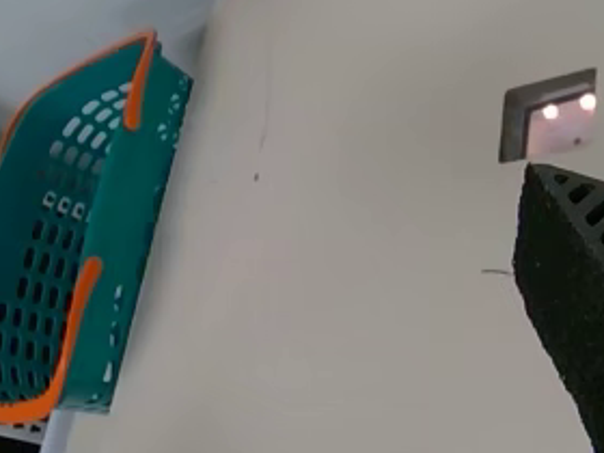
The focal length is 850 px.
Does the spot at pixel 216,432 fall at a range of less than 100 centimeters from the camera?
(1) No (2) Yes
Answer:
2
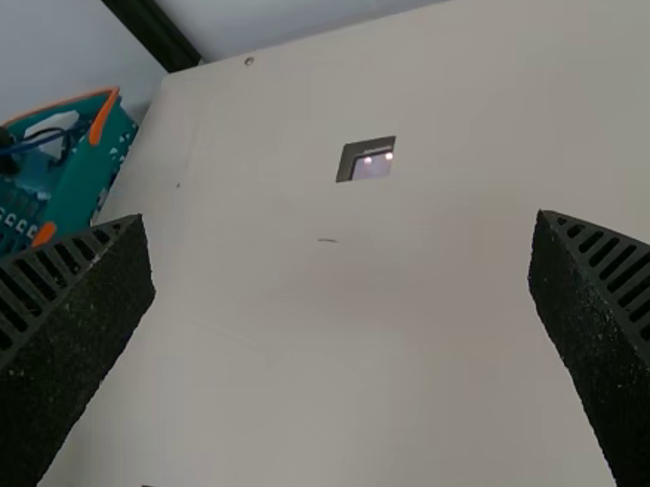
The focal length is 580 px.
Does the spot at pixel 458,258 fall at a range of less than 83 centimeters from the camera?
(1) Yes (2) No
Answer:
1
